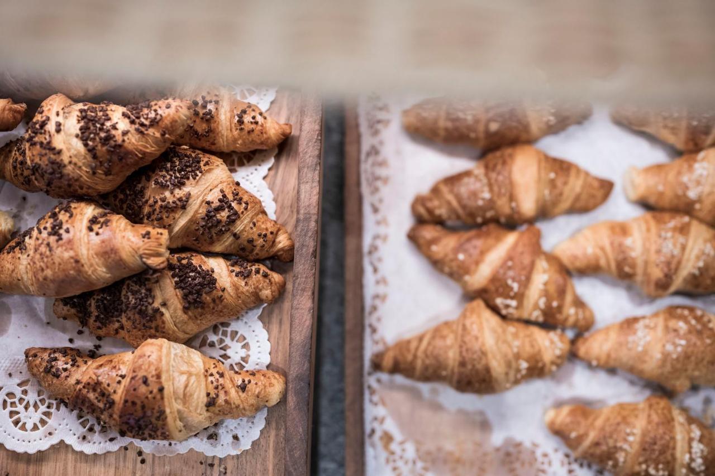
Query: What is the depth value of the golden brown crust at pixel column 153, row 388?
Result: 40.4 centimeters
Query: How far away from the viewer does point column 473, row 240 sit?
Result: 52.5 centimeters
Query: Can you tell if point column 260, row 362 is closer to the camera than point column 713, row 320?
Result: yes
Query: How far off is point column 282, row 229 from whoever took this picture?
Result: 44.0 centimeters
Query: Estimate the real-world distance between the golden brown crust at pixel column 153, row 388 and point column 282, row 229.
Result: 11.2 centimeters
Query: how far between point column 260, row 362 and point column 713, row 320
Result: 30.3 centimeters
